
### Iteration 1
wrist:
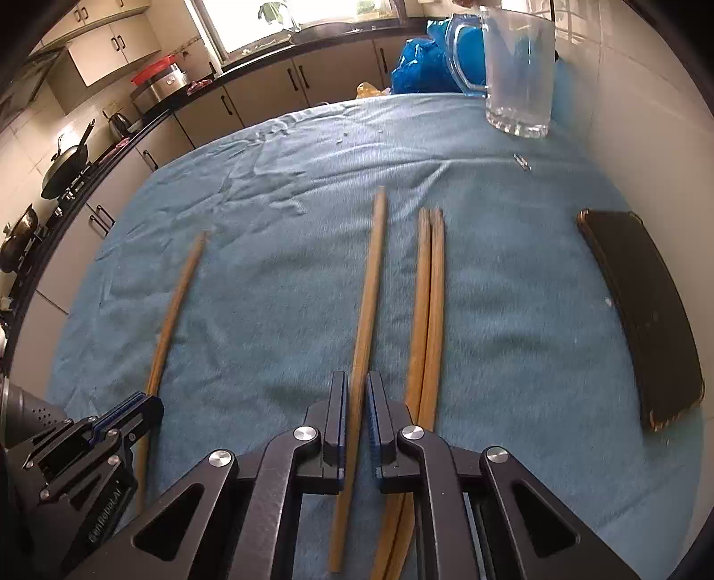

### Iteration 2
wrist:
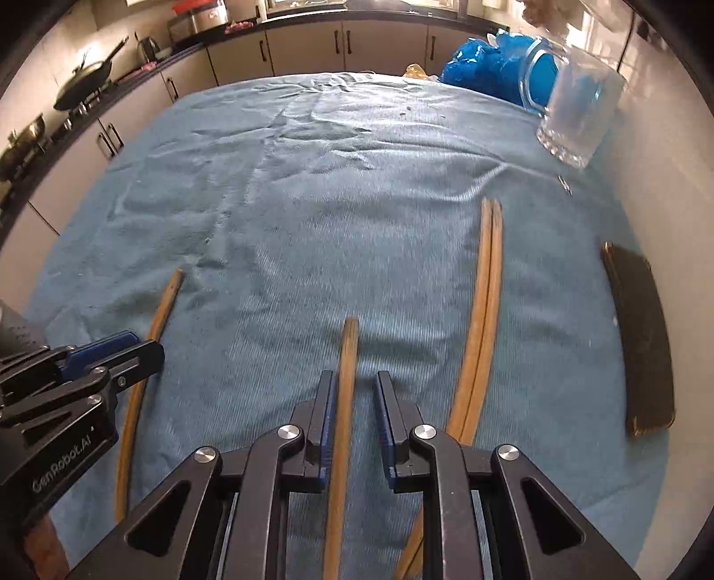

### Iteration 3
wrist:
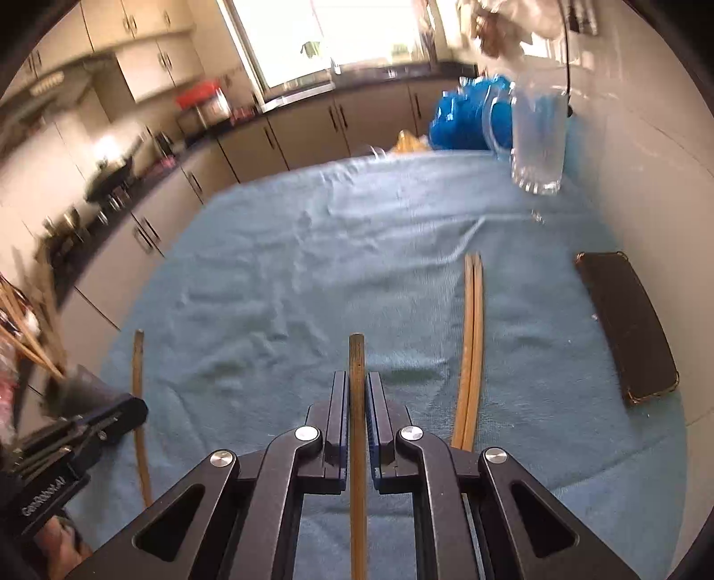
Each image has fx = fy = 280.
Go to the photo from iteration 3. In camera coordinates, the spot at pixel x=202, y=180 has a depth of 1191 mm.
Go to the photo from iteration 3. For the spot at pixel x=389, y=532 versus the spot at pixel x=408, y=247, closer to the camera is the spot at pixel x=389, y=532.
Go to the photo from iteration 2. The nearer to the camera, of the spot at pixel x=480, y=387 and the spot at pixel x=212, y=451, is the spot at pixel x=212, y=451.
